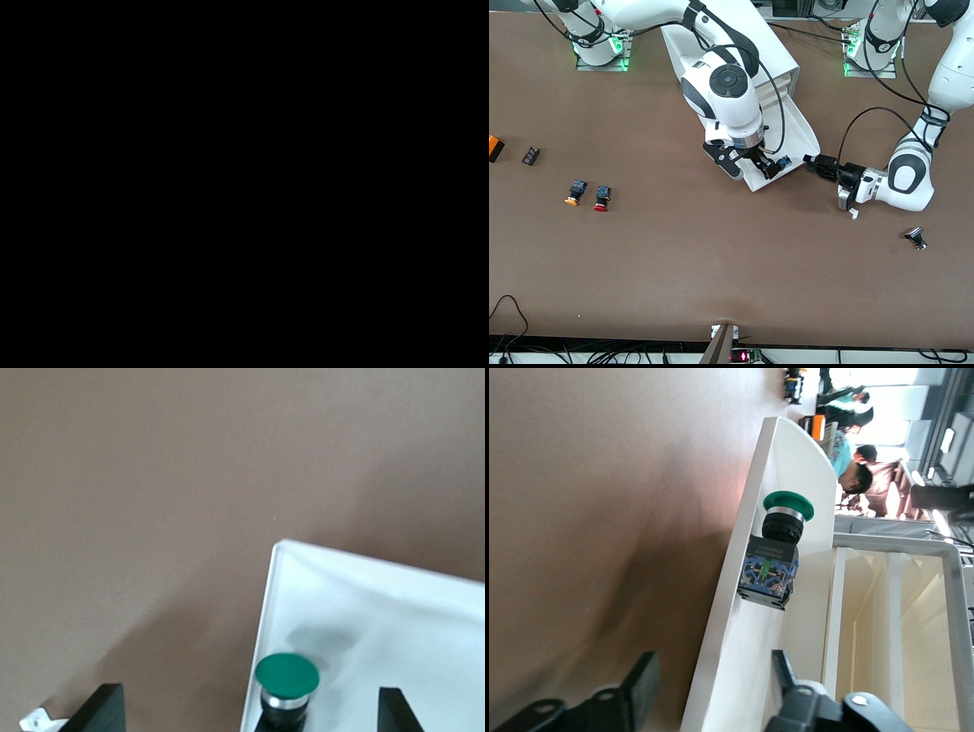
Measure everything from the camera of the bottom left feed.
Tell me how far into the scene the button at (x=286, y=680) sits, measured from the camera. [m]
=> Roughly 0.259 meters.
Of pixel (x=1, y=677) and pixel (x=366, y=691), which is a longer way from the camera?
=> Pixel (x=1, y=677) is more distant.
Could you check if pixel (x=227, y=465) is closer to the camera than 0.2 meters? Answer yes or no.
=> No.
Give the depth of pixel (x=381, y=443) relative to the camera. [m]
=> 0.305 meters, roughly.
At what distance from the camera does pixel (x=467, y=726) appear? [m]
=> Estimated at 0.258 meters.
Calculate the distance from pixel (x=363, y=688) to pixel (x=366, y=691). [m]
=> It comes to 0.003 meters.
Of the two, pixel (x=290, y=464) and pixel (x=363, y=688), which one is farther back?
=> I'd go with pixel (x=290, y=464).
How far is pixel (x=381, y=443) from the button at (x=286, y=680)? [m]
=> Straight line: 0.178 meters.
